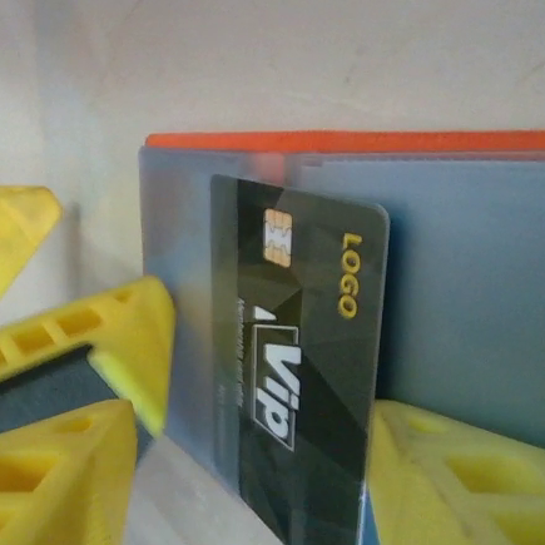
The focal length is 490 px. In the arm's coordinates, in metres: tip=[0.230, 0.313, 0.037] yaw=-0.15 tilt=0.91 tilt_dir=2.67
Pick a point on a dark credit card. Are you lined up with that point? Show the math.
Dark credit card: pixel (305, 348)
Where the gripper would land if lowered vertically: (304, 400)
Gap right in the image ≈ -0.001 m
Gap up in the image ≈ 0.011 m
Image right, in the arm's axes = (cos(yaw), sin(yaw)) = (cos(-0.15), sin(-0.15)) = (0.989, -0.149)
Image up, in the arm's axes = (-sin(yaw), cos(yaw)) = (0.149, 0.989)
Move = gap right · image right + gap up · image up = -0.001 · (0.989, -0.149) + 0.011 · (0.149, 0.989) = (0.001, 0.011) m
Goal = tip + move = (0.230, 0.313) + (0.001, 0.011) = (0.231, 0.324) m
Length of the move = √(0.001² + 0.011²) = 0.011 m
Lined up (within 0.02 m)? 0.011 < 0.02, so yes
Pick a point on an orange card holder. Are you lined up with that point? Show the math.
Orange card holder: pixel (399, 142)
Where the gripper would land if lowered vertically: (304, 400)
Gap right in the image ≈ 0.010 m
Gap up in the image ≈ 0.052 m
Image right, in the arm's axes = (cos(yaw), sin(yaw)) = (cos(-0.15), sin(-0.15)) = (0.989, -0.149)
Image up, in the arm's axes = (-sin(yaw), cos(yaw)) = (0.149, 0.989)
Move = gap right · image right + gap up · image up = 0.010 · (0.989, -0.149) + 0.052 · (0.149, 0.989) = (0.018, 0.050) m
Goal = tip + move = (0.230, 0.313) + (0.018, 0.050) = (0.248, 0.363) m
Length of the move = √(0.018² + 0.050²) = 0.053 m
Lined up (within 0.02 m)? 0.053 ≥ 0.02, so no
